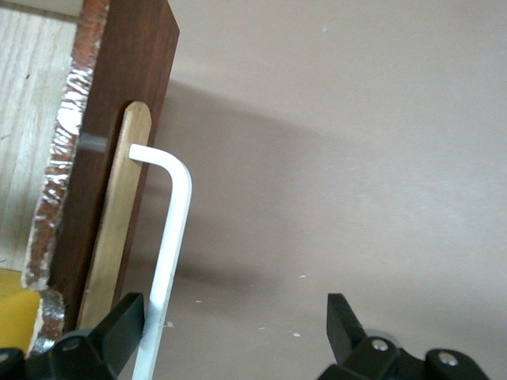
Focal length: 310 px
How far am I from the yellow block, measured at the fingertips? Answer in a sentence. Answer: The distance from the fingertips to the yellow block is 11.9 cm.
